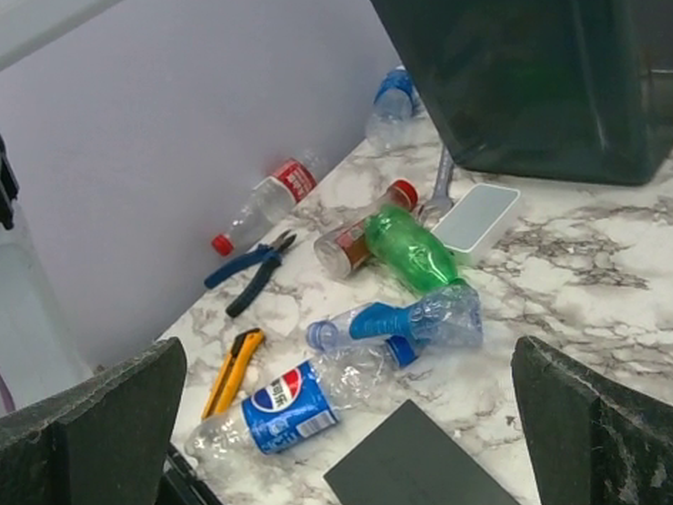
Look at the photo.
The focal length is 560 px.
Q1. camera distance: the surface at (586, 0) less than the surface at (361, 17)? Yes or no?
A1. Yes

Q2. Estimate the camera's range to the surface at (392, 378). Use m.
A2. 0.537 m

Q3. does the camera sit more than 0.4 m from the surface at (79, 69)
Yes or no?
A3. Yes

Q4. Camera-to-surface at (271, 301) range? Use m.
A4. 0.730 m

